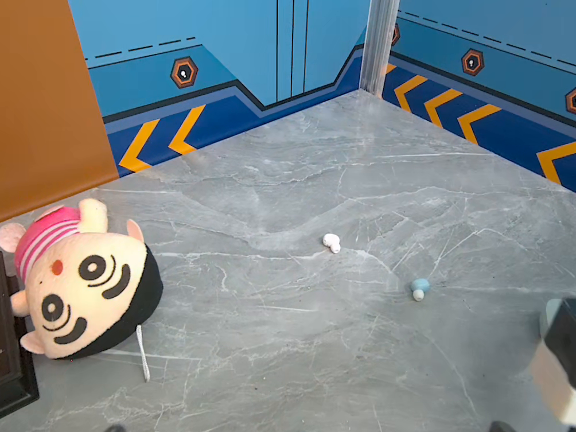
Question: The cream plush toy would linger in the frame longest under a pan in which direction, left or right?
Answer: left

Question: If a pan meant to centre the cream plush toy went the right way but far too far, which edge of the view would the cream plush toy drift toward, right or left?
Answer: right

